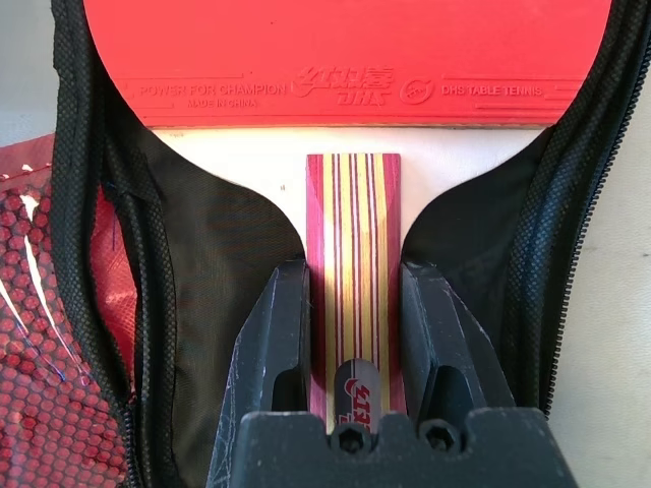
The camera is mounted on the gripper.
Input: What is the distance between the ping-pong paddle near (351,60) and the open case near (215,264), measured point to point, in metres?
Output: 0.070 metres
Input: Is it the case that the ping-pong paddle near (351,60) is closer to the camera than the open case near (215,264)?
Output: yes
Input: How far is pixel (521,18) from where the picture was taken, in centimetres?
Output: 9.7 centimetres
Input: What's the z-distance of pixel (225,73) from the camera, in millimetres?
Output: 101 millimetres
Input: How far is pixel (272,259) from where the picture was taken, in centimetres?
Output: 12.1 centimetres
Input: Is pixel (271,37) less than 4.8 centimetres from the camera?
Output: no
